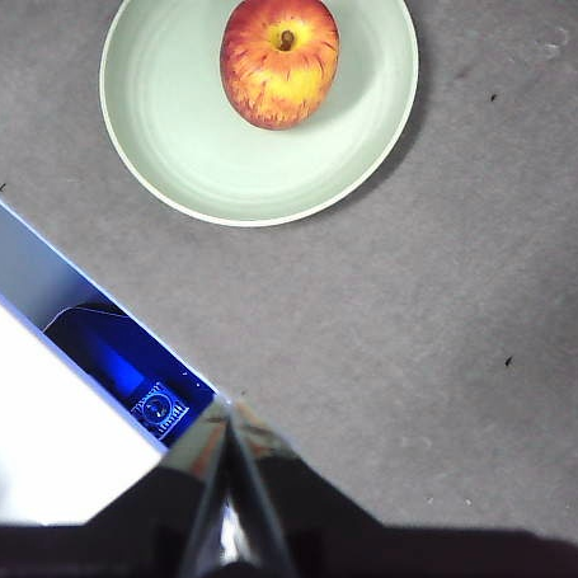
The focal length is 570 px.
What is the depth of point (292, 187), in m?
0.371
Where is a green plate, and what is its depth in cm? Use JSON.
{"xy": [183, 128], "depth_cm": 38.9}
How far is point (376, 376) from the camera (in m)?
0.355
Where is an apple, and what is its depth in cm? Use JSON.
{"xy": [277, 61], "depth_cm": 31.1}
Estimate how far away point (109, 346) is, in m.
1.020
